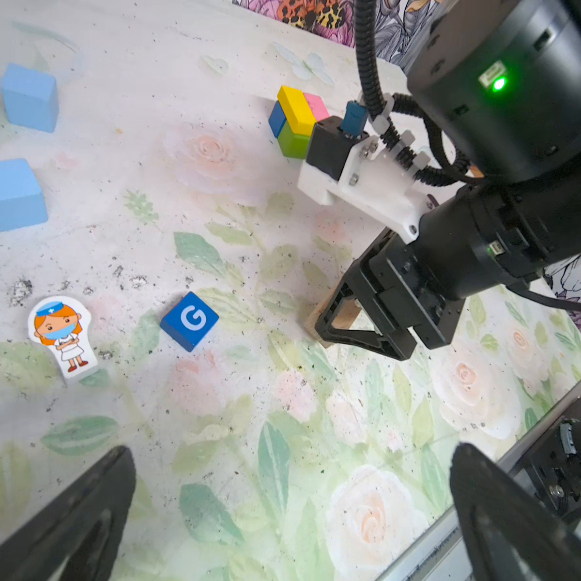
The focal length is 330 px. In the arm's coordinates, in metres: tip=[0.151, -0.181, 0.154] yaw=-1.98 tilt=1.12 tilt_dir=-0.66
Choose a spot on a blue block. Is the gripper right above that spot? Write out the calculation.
Blue block: pixel (278, 118)
Going straight down, the gripper lands at: (186, 496)
Gap right in the image ≈ 0.043 m
Gap up in the image ≈ 0.374 m
Image right, in the arm's axes = (cos(yaw), sin(yaw)) = (cos(-1.98), sin(-1.98)) = (-0.398, -0.917)
Image up, in the arm's axes = (-sin(yaw), cos(yaw)) = (0.917, -0.398)
Move = gap right × image right + gap up × image up = 0.043 × (-0.398, -0.917) + 0.374 × (0.917, -0.398) = (0.326, -0.188) m
New position = tip + move = (0.151, -0.181) + (0.326, -0.188) = (0.477, -0.369) m
Distance to move = √(0.326² + (-0.188)²) = 0.376 m
Lined up (within 0.02 m)? 0.376 ≥ 0.02, so no
